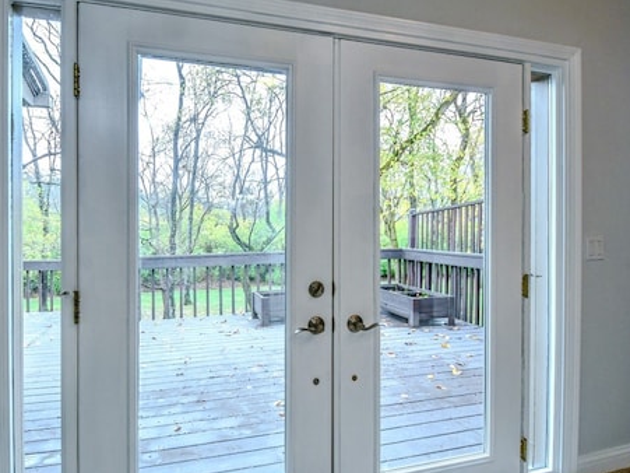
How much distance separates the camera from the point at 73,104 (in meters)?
1.32

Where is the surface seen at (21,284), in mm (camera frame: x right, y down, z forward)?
(-986, 162, 1312)

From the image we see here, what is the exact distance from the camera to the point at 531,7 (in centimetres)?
202

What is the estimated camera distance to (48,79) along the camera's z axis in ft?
4.52

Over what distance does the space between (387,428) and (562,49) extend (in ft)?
6.26

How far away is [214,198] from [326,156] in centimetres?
47

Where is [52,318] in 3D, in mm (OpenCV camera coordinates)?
(-916, 285, 1375)

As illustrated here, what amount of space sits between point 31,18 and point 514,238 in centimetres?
215

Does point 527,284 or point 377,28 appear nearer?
point 377,28

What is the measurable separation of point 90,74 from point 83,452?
1283 millimetres

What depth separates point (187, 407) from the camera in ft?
4.99

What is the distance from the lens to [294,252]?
163cm

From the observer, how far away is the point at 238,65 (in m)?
1.54

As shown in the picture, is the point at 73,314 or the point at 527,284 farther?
the point at 527,284

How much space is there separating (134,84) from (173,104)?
145mm

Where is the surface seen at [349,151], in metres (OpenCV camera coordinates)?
(0.13, -0.34, 1.71)

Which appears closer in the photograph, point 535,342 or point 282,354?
point 282,354

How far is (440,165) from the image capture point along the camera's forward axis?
1897mm

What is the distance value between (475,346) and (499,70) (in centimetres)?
125

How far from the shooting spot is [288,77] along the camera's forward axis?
5.27ft

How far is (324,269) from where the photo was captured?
66.2 inches

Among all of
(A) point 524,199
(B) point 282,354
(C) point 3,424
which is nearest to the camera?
(C) point 3,424

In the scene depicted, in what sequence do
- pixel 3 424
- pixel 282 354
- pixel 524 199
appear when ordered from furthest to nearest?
pixel 524 199 → pixel 282 354 → pixel 3 424
